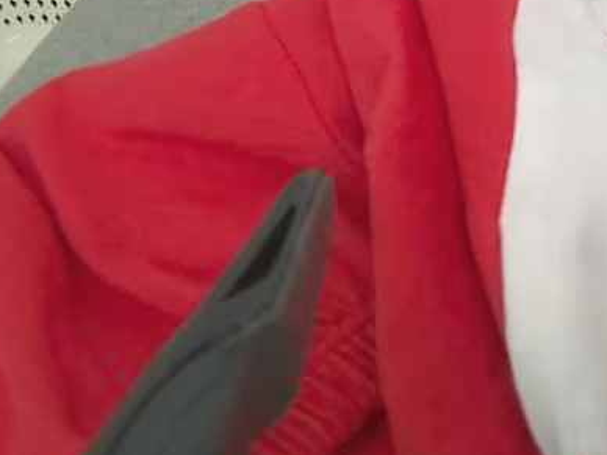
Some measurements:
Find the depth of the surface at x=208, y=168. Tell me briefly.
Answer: I'd estimate 15.9cm.
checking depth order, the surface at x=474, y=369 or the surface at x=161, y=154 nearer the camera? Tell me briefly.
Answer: That's the surface at x=474, y=369.
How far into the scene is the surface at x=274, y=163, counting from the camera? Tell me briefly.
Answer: 15.5cm.
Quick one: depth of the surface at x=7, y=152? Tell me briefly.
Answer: 17.3cm.
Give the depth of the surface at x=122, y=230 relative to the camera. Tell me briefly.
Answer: Maybe 16.0cm.
